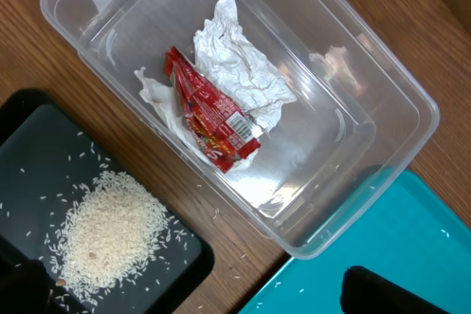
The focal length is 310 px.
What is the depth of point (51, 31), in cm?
33.7
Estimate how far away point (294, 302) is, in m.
0.373
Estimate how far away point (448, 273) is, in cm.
38.7
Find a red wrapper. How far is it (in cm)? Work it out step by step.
Position in the image: (219, 124)
Edges: (165, 59), (244, 158)
Size in the image = sqrt((244 - 165)**2 + (158 - 59)**2) = 127 px
True size ~ 13.0 cm
Distance = focal length * true size / size in the image = 310 * 13.0 / 127 = 31.7 cm
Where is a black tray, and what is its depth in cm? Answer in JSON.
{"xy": [27, 139], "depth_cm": 33.9}
